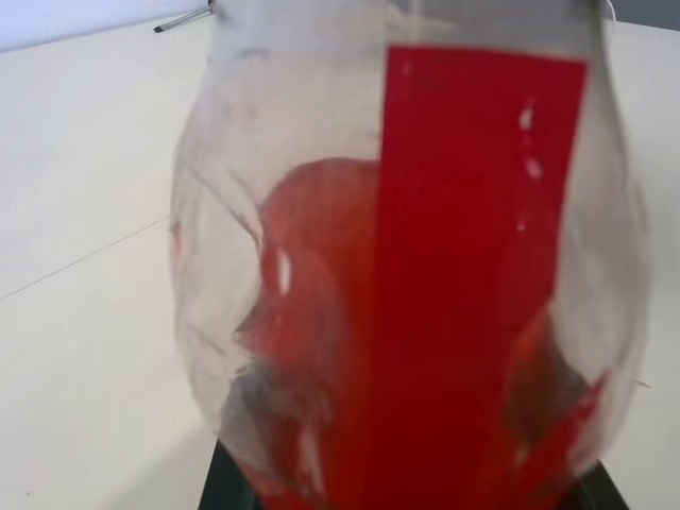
The spot at x=31, y=431 closer than 20 centimetres to the lens? Answer yes or no. -> Yes.
Roughly how far is the spot at x=456, y=429 from the spot at x=107, y=353 in the actual scene in centimeters? -> roughly 14.8 centimetres
Check: the spot at x=509, y=445 nearer than 4.8 centimetres to camera? Answer yes or no. -> No.
For this image, determine the depth of the spot at x=74, y=457. I need it in centimeters. -> I'd estimate 14.0 centimetres.
